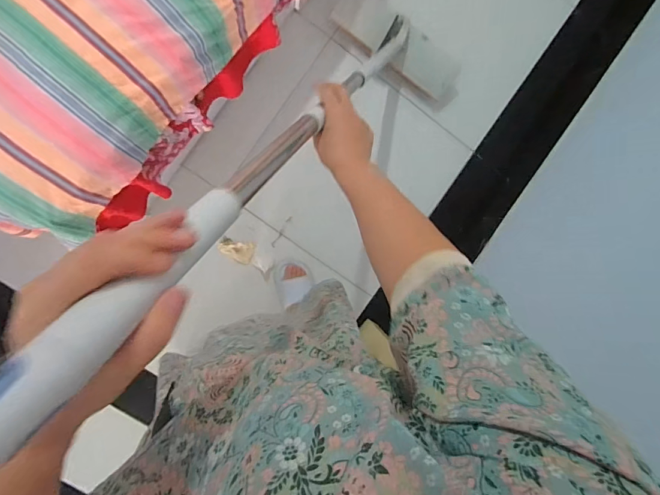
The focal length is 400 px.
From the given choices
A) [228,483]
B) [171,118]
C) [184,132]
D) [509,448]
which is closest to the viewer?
[509,448]

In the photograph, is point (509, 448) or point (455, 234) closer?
point (509, 448)

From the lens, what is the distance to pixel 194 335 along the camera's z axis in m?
1.221

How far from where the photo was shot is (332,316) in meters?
0.668

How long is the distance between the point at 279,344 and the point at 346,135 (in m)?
0.282

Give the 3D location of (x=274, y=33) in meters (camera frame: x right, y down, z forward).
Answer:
(-0.140, -0.542, 1.016)

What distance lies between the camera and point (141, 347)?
0.714 feet

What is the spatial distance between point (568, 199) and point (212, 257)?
1.029 meters

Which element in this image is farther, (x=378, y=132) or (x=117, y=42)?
(x=378, y=132)

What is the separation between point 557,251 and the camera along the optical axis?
1.122 m

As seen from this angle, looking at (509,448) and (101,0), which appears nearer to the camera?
(509,448)

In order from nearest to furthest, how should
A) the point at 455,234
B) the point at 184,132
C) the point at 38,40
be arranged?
1. the point at 38,40
2. the point at 184,132
3. the point at 455,234

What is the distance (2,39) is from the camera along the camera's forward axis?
71.2 centimetres

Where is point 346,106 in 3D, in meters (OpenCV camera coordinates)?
(0.022, -0.182, 0.520)

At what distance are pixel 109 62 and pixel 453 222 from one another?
1.157 m

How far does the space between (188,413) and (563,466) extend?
0.971 feet

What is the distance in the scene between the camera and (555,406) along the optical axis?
23.8cm

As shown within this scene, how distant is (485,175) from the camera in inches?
54.25

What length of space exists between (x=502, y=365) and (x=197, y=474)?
0.780 ft

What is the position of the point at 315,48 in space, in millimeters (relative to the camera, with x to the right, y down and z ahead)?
(-47, -640, 1291)

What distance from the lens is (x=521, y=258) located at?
1253 millimetres

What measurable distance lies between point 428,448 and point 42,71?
865 mm

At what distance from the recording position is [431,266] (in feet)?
1.223
